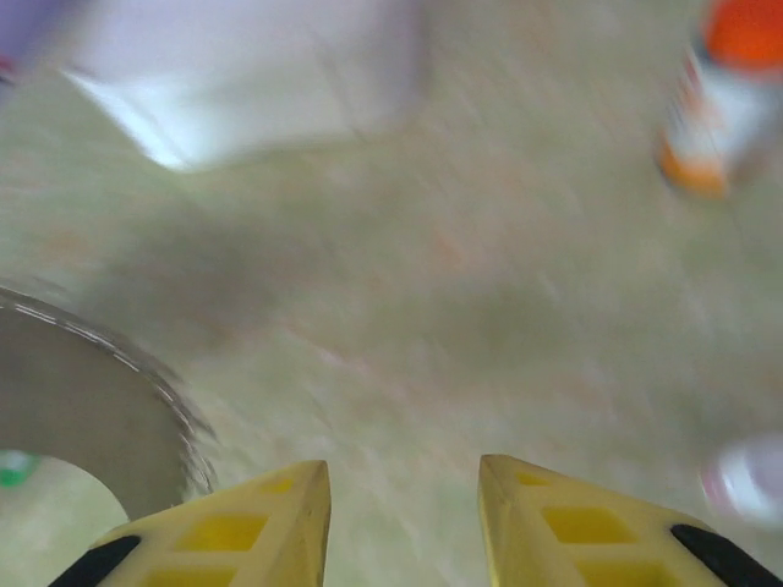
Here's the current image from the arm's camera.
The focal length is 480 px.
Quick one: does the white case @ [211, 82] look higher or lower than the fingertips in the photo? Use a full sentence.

In the photo, the white case @ [211, 82] appears higher than the fingertips.

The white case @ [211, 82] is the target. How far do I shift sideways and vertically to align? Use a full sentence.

To aim the arm at the white case, jog it 5.2 inches left and 2.7 inches up.

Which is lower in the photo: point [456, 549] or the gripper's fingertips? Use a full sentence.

Point [456, 549] is lower in the photo.

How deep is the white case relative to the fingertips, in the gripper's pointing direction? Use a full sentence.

The approach-axis offset between the TCP and the white case is 11.8 inches.

